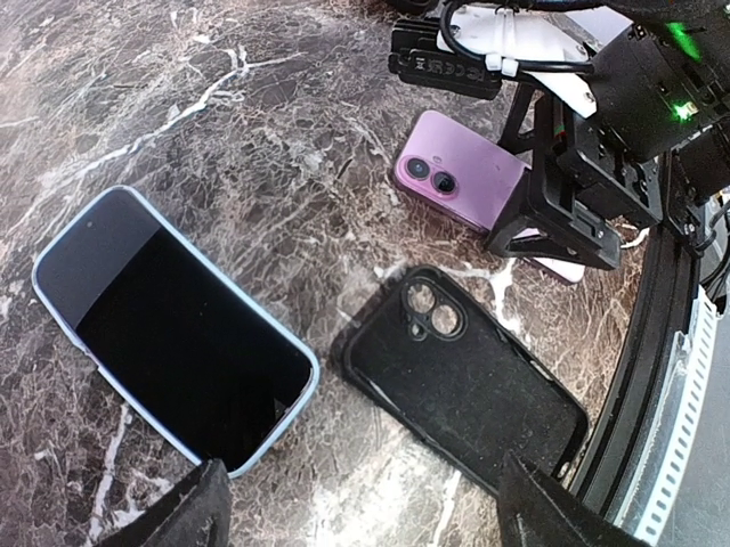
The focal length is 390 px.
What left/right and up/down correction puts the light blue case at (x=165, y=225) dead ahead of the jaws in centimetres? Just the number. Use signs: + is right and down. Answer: -9.7, -3.7
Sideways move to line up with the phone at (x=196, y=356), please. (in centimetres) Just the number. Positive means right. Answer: -7.5
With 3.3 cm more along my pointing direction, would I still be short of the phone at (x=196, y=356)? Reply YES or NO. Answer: YES
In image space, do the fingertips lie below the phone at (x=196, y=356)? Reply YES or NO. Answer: YES
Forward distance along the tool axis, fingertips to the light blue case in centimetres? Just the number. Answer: 11.0
